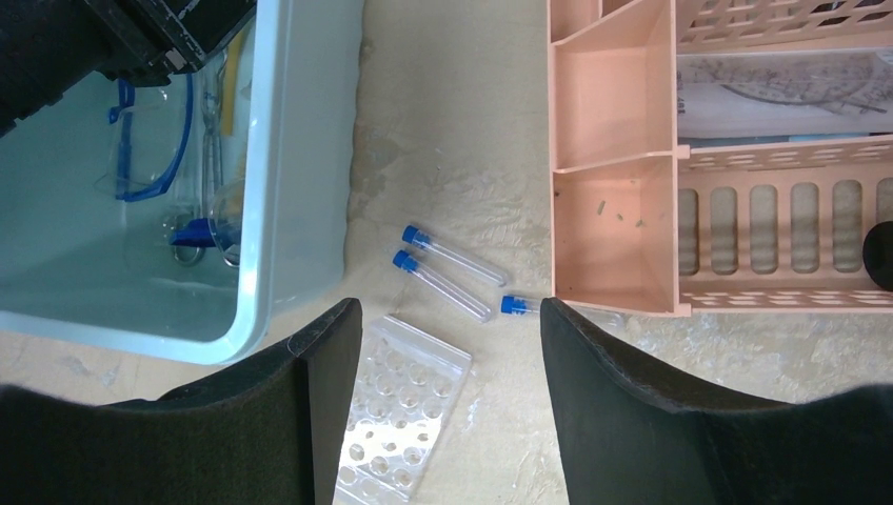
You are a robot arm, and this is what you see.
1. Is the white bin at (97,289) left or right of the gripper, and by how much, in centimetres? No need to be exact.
left 24
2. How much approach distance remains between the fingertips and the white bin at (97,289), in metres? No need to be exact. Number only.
0.09
